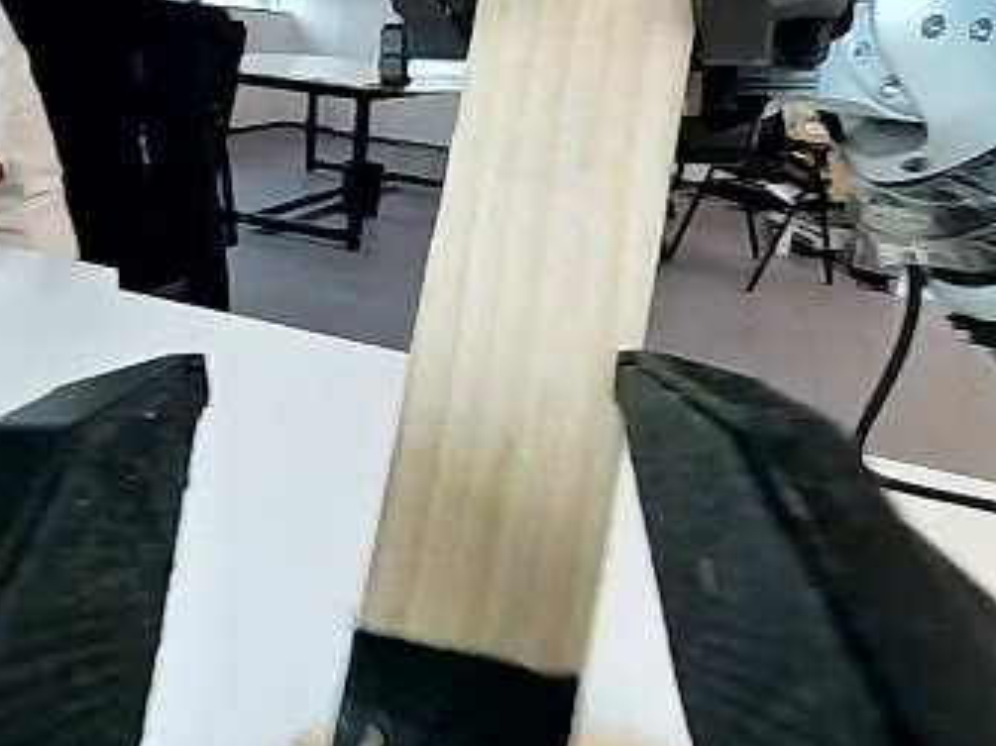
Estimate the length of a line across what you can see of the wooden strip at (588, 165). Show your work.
True span ≈ 3.0 cm
Edge pixels: (457, 140), (667, 180)
Span in pixels = √((667 − 457)² + (180 − 140)²) = 214 px
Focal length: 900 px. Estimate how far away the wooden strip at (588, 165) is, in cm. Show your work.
Depth = focal length × true span / span in pixels = 900 × 3.0 / 214 = 12.6 cm
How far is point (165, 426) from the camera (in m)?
0.091
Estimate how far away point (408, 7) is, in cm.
15.2
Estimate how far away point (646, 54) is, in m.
0.129
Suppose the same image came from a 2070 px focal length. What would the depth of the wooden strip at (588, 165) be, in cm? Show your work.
Depth = focal length × true span / span in pixels = 2070 × 3.0 / 214 = 29.0 cm
